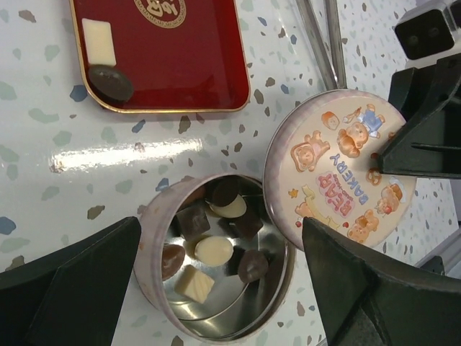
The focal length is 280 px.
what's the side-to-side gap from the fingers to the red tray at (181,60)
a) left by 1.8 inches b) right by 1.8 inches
a

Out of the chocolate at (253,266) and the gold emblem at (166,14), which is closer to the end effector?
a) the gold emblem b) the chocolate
b

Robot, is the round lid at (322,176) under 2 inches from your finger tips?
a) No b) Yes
a

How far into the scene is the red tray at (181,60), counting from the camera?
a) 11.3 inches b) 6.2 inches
a

